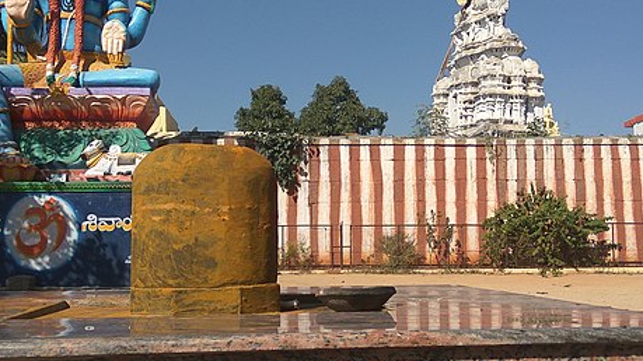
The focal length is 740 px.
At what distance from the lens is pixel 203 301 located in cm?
320

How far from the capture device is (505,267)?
1711 cm

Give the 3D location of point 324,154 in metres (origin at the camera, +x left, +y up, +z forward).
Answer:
(-0.07, 0.62, 17.73)

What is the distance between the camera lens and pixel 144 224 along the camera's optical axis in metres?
3.32

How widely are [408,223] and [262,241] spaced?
1440cm

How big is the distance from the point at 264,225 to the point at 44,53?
9.14m

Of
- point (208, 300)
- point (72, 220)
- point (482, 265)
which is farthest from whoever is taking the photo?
point (482, 265)

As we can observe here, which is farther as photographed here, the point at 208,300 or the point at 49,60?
the point at 49,60

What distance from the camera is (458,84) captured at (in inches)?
1420

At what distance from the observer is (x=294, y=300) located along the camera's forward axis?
3.88 m

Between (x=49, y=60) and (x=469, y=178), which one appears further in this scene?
(x=469, y=178)

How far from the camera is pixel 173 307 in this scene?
319 cm

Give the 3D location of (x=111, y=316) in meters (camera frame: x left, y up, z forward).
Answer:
(0.93, -0.60, 3.27)

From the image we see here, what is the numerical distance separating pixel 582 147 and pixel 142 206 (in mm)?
16426

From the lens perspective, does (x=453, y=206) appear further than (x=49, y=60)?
Yes

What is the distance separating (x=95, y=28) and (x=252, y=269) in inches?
358

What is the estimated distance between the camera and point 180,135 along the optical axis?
644 inches

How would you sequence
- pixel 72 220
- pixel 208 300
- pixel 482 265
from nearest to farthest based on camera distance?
1. pixel 208 300
2. pixel 72 220
3. pixel 482 265

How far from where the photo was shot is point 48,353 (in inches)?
89.3

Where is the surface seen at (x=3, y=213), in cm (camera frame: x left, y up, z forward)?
(421, -44, 978)

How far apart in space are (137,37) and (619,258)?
1245cm

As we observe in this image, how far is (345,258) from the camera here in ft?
56.7

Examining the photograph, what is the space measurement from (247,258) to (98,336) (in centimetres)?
98
